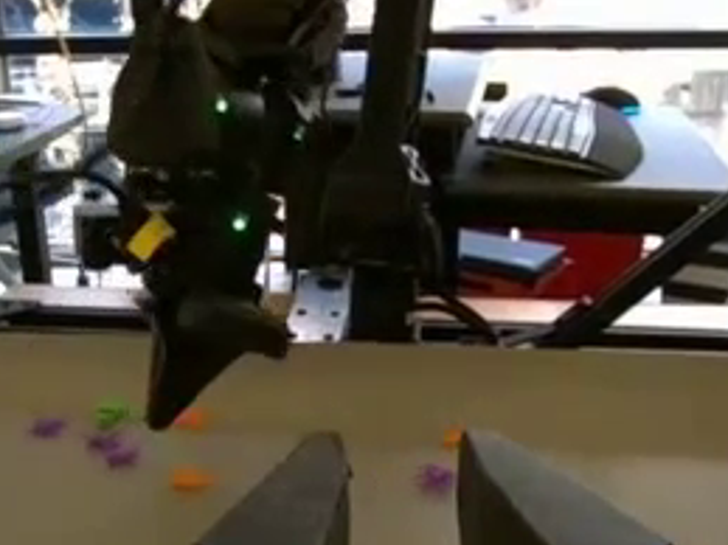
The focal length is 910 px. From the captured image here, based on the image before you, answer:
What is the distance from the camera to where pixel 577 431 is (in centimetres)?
66.5

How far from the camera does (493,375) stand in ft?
2.372

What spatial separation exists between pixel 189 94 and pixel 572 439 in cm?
37.5

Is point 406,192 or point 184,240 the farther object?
point 406,192

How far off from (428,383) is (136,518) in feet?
0.858

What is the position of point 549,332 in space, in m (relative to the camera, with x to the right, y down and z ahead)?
(0.151, 0.051, 0.761)

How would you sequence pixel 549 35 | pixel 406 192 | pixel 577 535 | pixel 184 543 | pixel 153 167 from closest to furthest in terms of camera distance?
pixel 577 535
pixel 153 167
pixel 184 543
pixel 406 192
pixel 549 35

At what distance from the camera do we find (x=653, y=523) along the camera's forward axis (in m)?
0.561

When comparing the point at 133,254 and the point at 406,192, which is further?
the point at 406,192

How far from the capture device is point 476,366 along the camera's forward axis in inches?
28.58

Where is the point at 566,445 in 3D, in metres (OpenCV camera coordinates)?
(0.141, 0.122, 0.647)

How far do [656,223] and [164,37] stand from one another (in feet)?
2.551

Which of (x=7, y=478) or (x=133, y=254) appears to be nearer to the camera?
(x=133, y=254)

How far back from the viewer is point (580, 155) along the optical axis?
46.38 inches

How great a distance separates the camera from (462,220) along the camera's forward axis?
3.737ft

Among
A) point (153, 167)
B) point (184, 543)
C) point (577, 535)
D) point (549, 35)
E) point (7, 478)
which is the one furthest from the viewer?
point (549, 35)

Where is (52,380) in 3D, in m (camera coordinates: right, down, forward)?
(-0.254, 0.088, 0.718)

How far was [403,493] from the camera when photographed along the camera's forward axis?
58.0cm

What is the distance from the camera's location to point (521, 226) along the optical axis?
1.131 metres

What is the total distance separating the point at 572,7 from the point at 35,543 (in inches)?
119.73

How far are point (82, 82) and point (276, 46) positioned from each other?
3.174 meters

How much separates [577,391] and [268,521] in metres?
0.655

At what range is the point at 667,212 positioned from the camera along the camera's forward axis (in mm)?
1085
